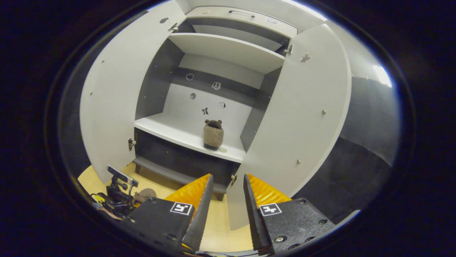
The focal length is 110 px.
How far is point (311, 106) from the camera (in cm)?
17.3
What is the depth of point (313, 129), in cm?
15.9
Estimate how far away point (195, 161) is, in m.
0.573
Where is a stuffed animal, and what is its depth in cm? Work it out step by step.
Position in the image: (212, 135)
Edges: (203, 134), (223, 134)
Size in the image = 223 - 203 = 20 px
Real size: about 7.2 cm
Depth = focal length * real size / size in the image = 110 * 7.2 / 20 = 39.6 cm
